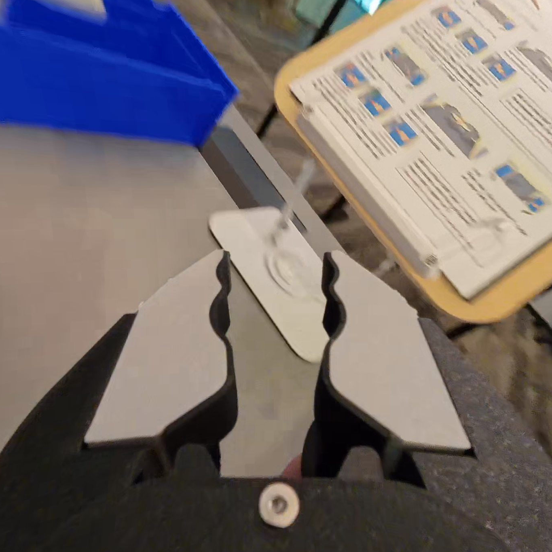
[request] Say the depth of pixel (527, 39). Measure in millimeters.
[reply] 369
[request] So how far away from us is pixel (61, 100) in this picture (millimeters)?
[reply] 347
[request] Guess how far pixel (487, 418) is from the lens. Measure in millimeters.
[reply] 66
[request] How far do you reckon pixel (527, 39) is from pixel (446, 437) (millimeters)?
[reply] 493
[request] Could you estimate how far pixel (199, 408) is from the camera (millimeters)?
[reply] 66
[request] Tell me the distance from the viewpoint to pixel (174, 111). Measure in millimeters.
[reply] 431
